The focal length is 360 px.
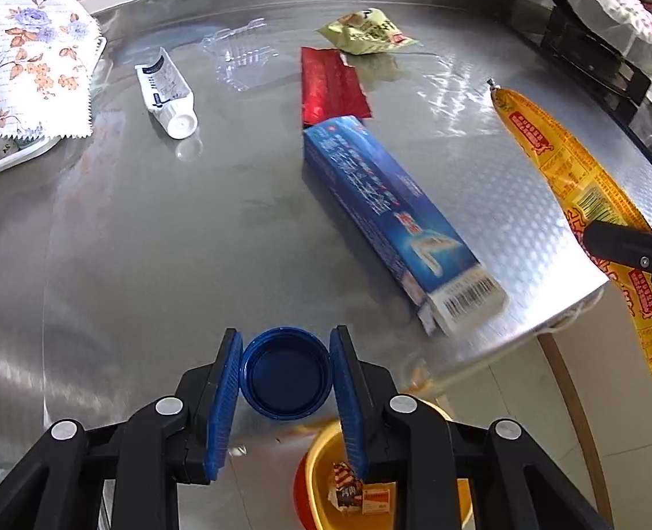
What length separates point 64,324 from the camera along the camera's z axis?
15.9 centimetres

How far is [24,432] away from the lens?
4.83 inches

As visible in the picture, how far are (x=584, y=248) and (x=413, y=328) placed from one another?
103 millimetres

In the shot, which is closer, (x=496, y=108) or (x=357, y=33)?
(x=496, y=108)

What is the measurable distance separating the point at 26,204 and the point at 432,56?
0.438 metres

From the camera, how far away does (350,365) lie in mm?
96

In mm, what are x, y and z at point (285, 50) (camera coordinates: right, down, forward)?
(-38, -228, 327)

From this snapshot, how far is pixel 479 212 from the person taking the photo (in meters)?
0.225

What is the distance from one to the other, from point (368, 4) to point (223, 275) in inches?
19.87

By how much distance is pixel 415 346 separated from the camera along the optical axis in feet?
0.569

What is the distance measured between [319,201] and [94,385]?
169 millimetres

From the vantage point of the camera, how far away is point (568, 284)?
201 mm

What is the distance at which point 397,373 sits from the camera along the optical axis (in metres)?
0.166

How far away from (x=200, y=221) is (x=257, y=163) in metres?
0.060

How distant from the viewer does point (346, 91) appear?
265 mm

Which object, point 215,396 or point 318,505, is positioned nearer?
point 215,396

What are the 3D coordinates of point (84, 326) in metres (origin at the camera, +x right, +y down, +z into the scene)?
(-0.132, 0.036, 0.160)

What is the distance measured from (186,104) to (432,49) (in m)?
0.310

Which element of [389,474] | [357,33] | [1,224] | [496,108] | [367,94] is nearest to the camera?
[389,474]

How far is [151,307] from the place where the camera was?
0.561 ft

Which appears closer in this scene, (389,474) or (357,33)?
(389,474)

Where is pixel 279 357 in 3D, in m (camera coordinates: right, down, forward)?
(-0.016, 0.032, 0.119)

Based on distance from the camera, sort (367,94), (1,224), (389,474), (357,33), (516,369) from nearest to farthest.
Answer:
(389,474) < (1,224) < (367,94) < (357,33) < (516,369)
